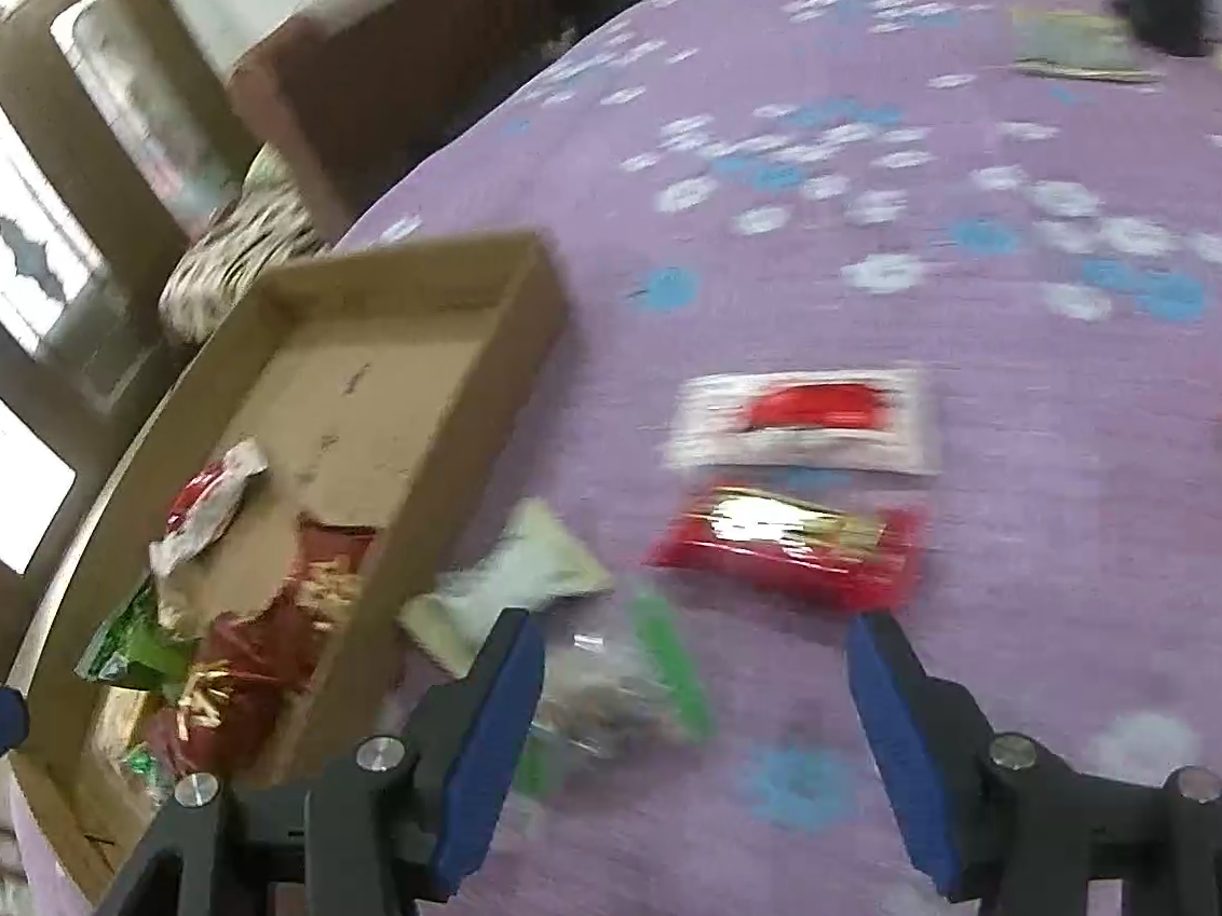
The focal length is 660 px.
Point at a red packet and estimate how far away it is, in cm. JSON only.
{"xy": [854, 563], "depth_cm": 14.9}
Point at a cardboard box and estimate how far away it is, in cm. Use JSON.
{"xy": [380, 373], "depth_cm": 27.0}
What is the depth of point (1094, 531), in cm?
14.9
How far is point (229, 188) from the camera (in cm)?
241.7
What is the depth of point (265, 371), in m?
0.309
